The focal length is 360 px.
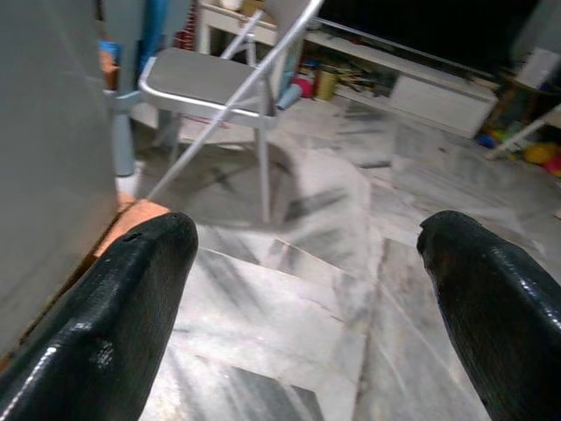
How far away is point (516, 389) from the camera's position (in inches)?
2.53

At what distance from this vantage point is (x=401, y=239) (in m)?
1.342

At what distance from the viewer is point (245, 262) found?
1068mm

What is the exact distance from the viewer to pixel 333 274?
3.660 feet

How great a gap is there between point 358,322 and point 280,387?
0.298 metres

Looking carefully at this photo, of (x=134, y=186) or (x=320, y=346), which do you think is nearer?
(x=320, y=346)

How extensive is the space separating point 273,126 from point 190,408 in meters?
0.718

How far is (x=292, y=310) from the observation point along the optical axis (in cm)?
98.1

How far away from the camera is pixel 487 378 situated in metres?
0.071

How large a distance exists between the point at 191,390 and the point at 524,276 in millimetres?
847

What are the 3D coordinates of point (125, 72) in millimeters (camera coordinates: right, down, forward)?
(-458, -395, 1052)

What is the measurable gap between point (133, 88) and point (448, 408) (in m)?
1.261

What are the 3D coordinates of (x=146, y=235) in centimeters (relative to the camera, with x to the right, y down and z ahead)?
(-2.9, 0.7, 7.8)

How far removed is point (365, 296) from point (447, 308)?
3.451 feet

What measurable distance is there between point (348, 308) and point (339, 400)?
0.260m

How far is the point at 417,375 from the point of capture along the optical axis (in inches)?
36.64

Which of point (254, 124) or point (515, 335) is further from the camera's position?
point (254, 124)

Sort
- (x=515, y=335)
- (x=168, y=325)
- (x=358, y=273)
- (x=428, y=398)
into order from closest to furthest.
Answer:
(x=515, y=335), (x=168, y=325), (x=428, y=398), (x=358, y=273)

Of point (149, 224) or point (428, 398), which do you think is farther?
point (428, 398)

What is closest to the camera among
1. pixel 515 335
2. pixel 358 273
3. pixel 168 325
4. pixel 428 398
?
pixel 515 335

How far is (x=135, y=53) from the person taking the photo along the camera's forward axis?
103.6 cm

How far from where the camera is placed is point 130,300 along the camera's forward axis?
2.49 inches

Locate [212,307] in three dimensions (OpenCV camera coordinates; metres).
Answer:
(-0.177, 0.267, 0.931)
